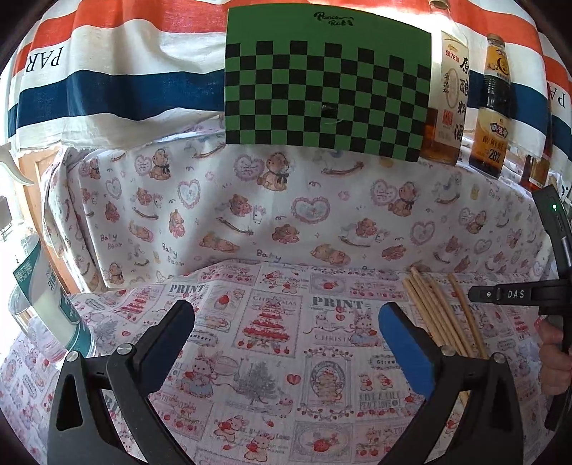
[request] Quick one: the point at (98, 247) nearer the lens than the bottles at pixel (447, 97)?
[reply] No.
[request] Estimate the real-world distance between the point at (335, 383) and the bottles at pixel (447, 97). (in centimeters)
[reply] Around 29.0 cm.
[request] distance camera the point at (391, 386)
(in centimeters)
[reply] Around 13.1 cm.
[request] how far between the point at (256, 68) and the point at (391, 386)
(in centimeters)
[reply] Around 27.2 cm.
